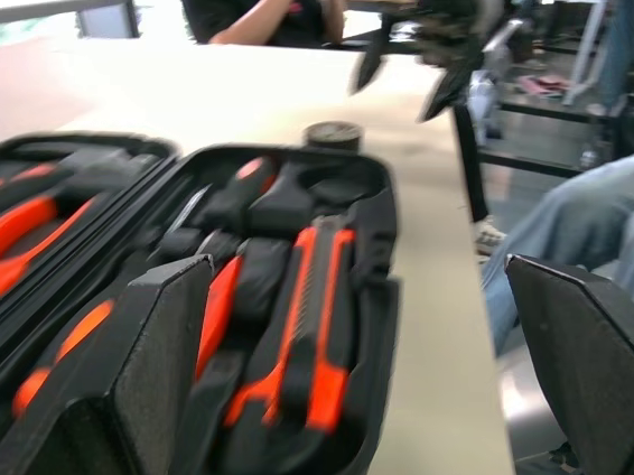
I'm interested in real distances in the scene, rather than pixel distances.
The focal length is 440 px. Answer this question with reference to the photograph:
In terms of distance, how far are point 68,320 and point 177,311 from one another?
0.12m

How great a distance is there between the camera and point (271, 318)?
18.7cm

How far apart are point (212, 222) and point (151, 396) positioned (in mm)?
179

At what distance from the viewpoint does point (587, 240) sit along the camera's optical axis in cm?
67.9

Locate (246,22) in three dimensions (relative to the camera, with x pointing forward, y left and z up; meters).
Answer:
(0.953, 0.150, 0.459)

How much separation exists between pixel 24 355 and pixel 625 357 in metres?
0.18

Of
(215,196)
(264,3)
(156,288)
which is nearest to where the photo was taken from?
(156,288)

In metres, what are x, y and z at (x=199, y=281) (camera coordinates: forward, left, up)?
(0.096, 0.025, -0.010)

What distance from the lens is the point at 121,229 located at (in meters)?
0.22

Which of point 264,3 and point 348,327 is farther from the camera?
point 264,3

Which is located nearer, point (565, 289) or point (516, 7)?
point (565, 289)

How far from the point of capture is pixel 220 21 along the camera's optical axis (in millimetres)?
1037

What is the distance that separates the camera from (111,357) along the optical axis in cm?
6.1

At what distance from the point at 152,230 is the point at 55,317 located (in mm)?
70

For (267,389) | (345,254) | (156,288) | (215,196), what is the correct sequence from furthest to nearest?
(215,196) → (345,254) → (267,389) → (156,288)

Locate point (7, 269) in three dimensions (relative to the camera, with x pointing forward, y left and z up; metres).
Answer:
(0.191, 0.134, -0.014)

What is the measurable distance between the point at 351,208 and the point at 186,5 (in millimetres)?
997

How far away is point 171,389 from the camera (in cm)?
7.6

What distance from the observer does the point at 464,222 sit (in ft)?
0.93

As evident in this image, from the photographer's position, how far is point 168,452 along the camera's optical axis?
2.90 inches

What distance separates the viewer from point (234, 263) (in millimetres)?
206

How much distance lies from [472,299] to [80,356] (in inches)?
7.63
